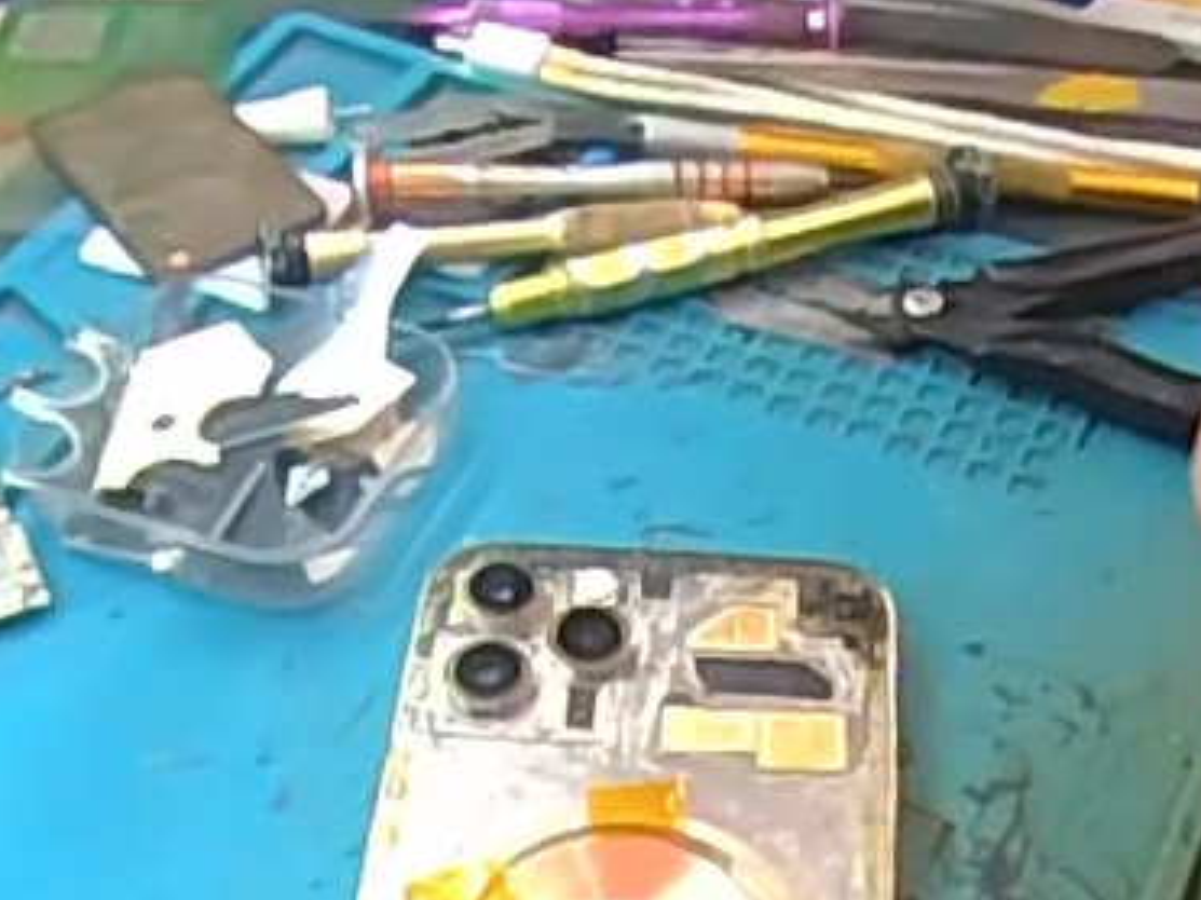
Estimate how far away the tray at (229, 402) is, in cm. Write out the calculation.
Endpoints: (6, 407), (453, 407)
Actual span ~ 7.9 cm
Span in pixels = 453 - 6 = 447 px
Focal length ~ 2010 px
Depth = focal length * actual span / span in pixels = 2010 * 7.9 / 447 = 35.5 cm
